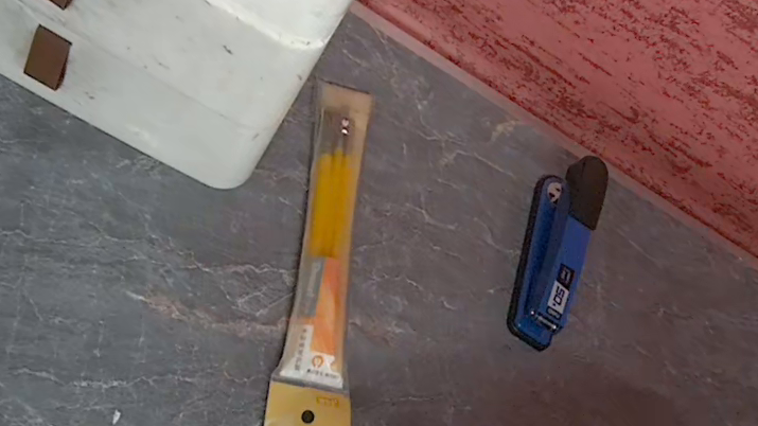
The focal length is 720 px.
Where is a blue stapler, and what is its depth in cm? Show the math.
Location: (566, 203)
Endpoints: (534, 347), (577, 161)
Span in pixels = √((577 − 534)² + (347 − 161)²) = 191 px
Real span ≈ 14.5 cm
Depth = focal length × real span ÷ span in pixels = 720 × 14.5 ÷ 191 = 54.7 cm
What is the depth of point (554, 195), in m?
0.620
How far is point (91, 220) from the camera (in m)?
0.435
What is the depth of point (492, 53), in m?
0.671
